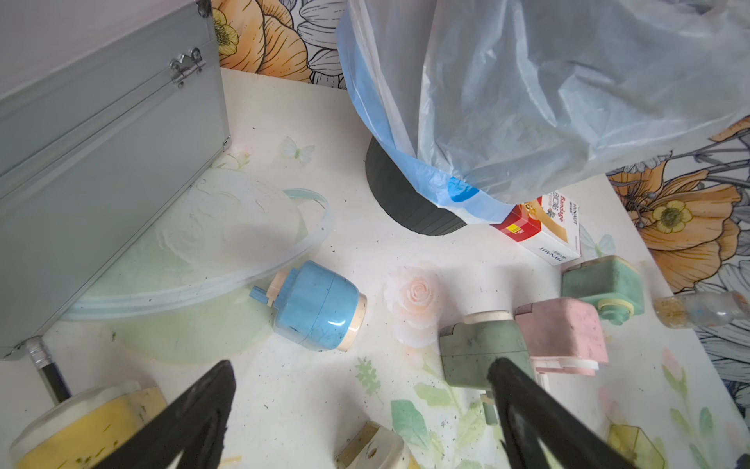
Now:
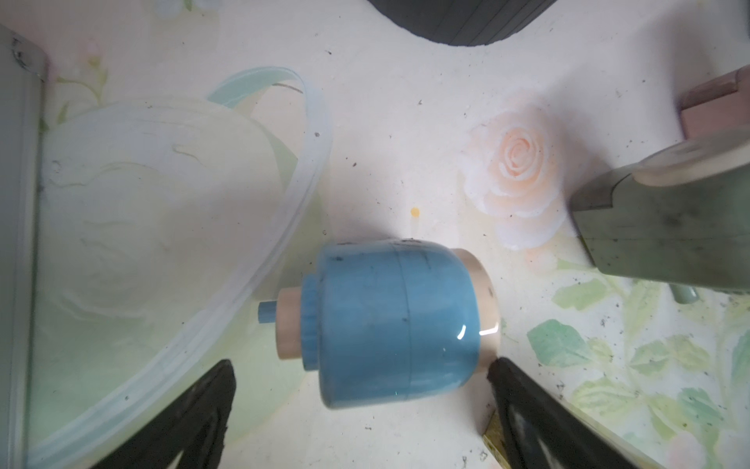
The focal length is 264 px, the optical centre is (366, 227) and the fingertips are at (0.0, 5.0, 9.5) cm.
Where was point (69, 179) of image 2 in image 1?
[204, 188]
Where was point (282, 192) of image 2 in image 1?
[292, 244]
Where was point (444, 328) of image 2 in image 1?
[335, 317]
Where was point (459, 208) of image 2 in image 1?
[377, 301]
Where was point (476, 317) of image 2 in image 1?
[350, 320]
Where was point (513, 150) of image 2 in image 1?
[416, 287]
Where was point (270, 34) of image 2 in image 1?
[323, 181]
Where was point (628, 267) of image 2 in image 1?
[456, 377]
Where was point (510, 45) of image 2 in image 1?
[430, 239]
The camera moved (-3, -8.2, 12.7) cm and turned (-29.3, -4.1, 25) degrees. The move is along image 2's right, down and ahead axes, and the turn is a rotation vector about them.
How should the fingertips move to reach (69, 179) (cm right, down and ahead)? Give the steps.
In image 1: (204, 188)
Lens distortion: small
Corrected for the turn = (204, 188) rotated by (29.3, 4.1, -25) degrees = (175, 121)
Disparity in x = 175 - 69 = 106 px
Pixels from centre = 175 - 366 = -191 px
Depth = (focal length * move right - pixels from centre * move ahead) / disparity = (264 * (-3) - (-191) * 12.7) / 106 = (-792 - (-2425.7)) / 106 = 1633.7 / 106 = 15.4 cm
Right of the camera ≈ -17.4 cm
Down from the camera ≈ -2.6 cm
Offset = (right, down, depth) - fingertips = (-17.4, -2.6, 15.4) - (0.0, 5.0, 9.5) = (-17.4, -7.6, 5.9) cm
Between the fingers? no
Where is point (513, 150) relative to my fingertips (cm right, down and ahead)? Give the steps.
In image 1: (416, 287)
Lens distortion: small
Corrected for the turn = (416, 287) rotated by (29.3, 4.1, -25) degrees = (429, 120)
Disparity in x = 429 - 513 = -84 px
Pixels from centre = 429 - 366 = 63 px
Depth = (focal length * move right - pixels from centre * move ahead) / disparity = (264 * (-3) - 63 * 12.7) / (-84) = (-792 - 800.1) / (-84) = -1592.1 / (-84) = 19.0 cm
Right of the camera ≈ 10.6 cm
Down from the camera ≈ -5.2 cm
Offset = (right, down, depth) - fingertips = (10.6, -5.2, 19.0) - (0.0, 5.0, 9.5) = (10.6, -10.2, 9.5) cm
Between the fingers? no
